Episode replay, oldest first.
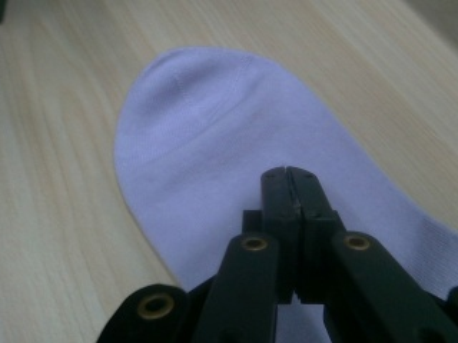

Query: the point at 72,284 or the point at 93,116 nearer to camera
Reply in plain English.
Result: Looking at the point at 72,284 and the point at 93,116, what sits nearer the lens is the point at 72,284.
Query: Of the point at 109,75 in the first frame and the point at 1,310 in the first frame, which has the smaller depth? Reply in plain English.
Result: In the depth comparison of the point at 109,75 in the first frame and the point at 1,310 in the first frame, the closer one is the point at 1,310 in the first frame.
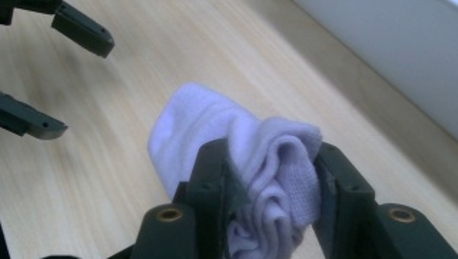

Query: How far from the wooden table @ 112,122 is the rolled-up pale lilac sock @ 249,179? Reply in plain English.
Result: Going straight from the rolled-up pale lilac sock @ 249,179 to the wooden table @ 112,122 covers 6.7 inches.
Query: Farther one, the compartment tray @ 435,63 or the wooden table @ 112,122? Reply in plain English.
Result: Of the compartment tray @ 435,63 and the wooden table @ 112,122, the camera is farther from the wooden table.
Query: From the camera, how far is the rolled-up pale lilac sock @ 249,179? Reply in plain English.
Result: Looking through the camera, the rolled-up pale lilac sock @ 249,179 is about 3.3 inches away.
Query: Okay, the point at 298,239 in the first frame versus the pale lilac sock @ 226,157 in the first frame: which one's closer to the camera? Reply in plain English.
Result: Between the point at 298,239 in the first frame and the pale lilac sock @ 226,157 in the first frame, the one that comes first in depth is the point at 298,239 in the first frame.
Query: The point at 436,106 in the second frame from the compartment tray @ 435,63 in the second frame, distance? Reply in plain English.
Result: The Euclidean distance from the point at 436,106 in the second frame to the compartment tray @ 435,63 in the second frame measures 1.2 inches.
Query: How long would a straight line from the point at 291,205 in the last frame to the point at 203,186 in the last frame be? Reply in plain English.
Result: The estimated distance from the point at 203,186 in the last frame to the point at 291,205 in the last frame is 1.0 inches.
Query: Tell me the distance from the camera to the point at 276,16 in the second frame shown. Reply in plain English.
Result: The depth of the point at 276,16 in the second frame shown is 10.0 inches.
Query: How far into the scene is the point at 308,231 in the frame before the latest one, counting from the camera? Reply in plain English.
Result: The camera's distance to the point at 308,231 in the frame before the latest one comes out to 2.8 inches.
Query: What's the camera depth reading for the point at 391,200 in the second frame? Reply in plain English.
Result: The estimated depth of the point at 391,200 in the second frame from the camera is 6.8 inches.
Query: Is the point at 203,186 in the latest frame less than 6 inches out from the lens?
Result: Yep
